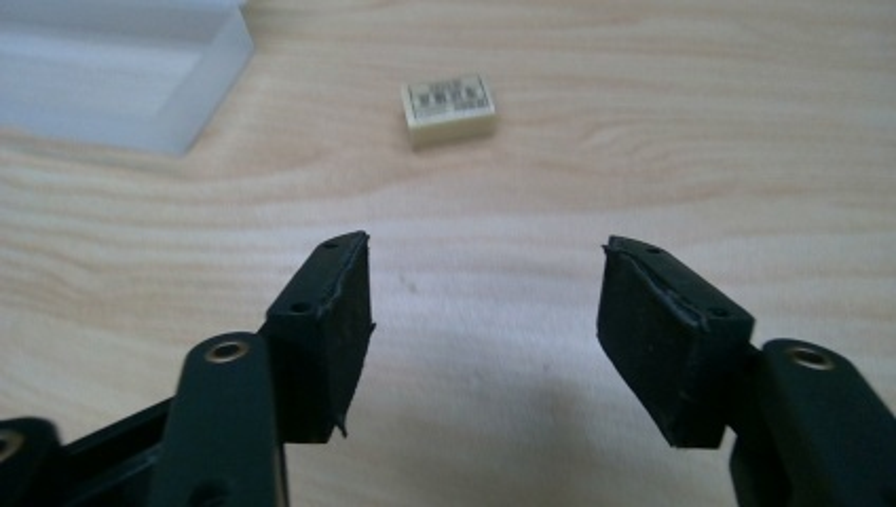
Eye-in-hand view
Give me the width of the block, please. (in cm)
3.2 cm
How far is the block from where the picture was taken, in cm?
16.9 cm
